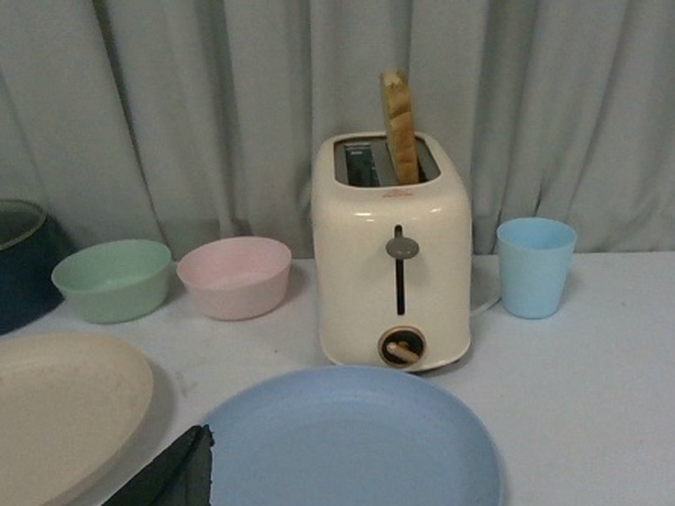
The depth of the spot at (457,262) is 48 centimeters.
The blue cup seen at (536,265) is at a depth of 56 centimeters.
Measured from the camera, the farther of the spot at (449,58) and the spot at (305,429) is the spot at (449,58).
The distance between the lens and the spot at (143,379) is 51 centimeters.
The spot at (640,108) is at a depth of 60 centimeters.
